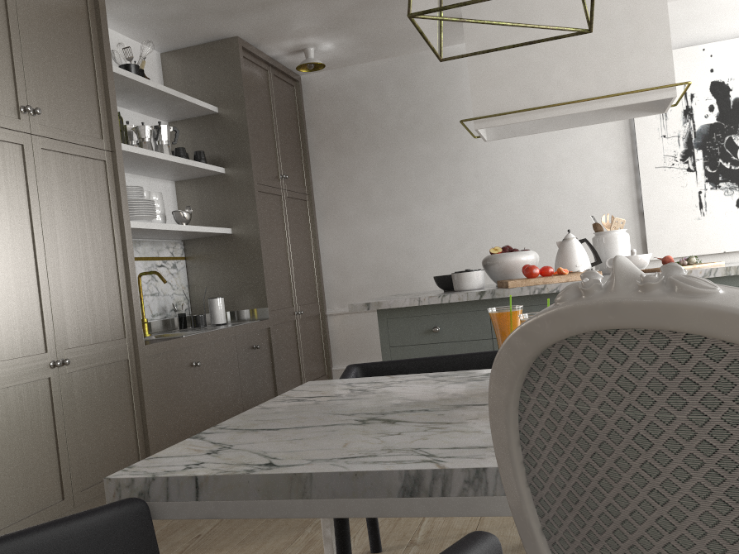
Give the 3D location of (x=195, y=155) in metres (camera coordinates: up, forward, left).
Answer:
(0.72, 4.36, 1.04)

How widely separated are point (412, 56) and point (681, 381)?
5.03 meters

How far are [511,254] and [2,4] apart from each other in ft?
7.58

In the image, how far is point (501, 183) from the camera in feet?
16.6

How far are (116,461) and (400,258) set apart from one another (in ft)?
9.19

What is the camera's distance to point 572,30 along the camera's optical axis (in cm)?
143

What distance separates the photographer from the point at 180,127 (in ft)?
15.0

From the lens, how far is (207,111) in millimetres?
4426

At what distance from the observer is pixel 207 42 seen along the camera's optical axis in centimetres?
450

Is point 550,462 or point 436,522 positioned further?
point 436,522

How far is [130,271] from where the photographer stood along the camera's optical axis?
10.2 feet

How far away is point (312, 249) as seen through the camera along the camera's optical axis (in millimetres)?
5371

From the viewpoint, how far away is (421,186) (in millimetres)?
5225

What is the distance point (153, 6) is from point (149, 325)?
5.65 ft

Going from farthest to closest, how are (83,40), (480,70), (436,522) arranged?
1. (480,70)
2. (83,40)
3. (436,522)

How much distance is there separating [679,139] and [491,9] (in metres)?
1.90

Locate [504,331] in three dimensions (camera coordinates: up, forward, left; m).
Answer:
(-0.11, 1.45, -0.27)

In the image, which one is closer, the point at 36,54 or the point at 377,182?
the point at 36,54

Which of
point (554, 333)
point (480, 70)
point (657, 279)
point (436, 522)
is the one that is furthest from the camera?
point (480, 70)

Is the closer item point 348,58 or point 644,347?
point 644,347

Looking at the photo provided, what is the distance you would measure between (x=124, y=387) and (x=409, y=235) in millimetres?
2694

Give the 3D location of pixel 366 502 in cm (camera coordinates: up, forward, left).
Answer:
(-30, 97, 0)

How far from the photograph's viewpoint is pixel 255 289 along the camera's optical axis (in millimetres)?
4461
